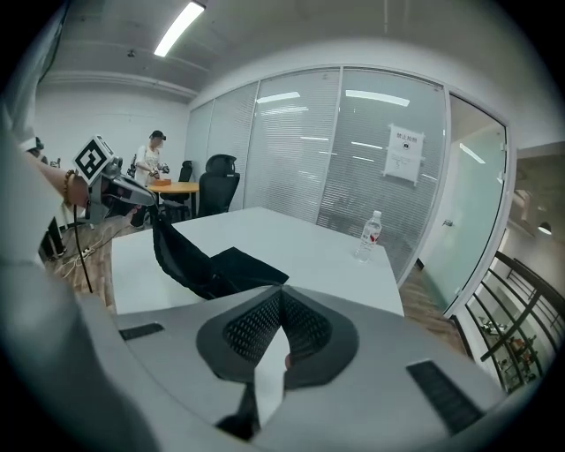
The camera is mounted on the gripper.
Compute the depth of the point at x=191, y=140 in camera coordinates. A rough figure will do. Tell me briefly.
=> 8 feet, roughly.
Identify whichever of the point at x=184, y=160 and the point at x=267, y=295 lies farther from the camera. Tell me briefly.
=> the point at x=184, y=160
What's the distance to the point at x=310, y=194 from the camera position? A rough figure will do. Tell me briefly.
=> 5 feet.
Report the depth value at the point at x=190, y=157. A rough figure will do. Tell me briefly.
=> Roughly 8 feet.
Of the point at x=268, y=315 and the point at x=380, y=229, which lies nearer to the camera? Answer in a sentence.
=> The point at x=268, y=315 is closer to the camera.
